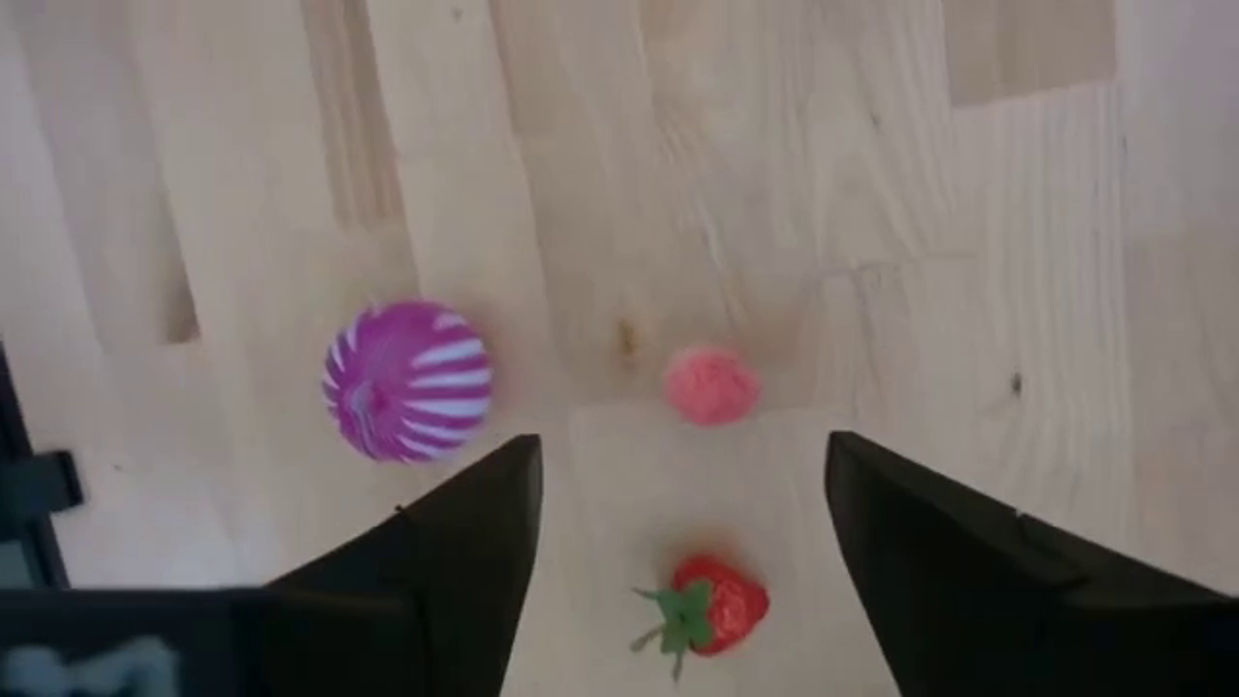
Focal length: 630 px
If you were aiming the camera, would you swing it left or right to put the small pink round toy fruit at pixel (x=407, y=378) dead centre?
left

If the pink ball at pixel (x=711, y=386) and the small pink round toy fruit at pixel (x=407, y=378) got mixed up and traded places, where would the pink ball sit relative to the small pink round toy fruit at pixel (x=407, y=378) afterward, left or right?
left

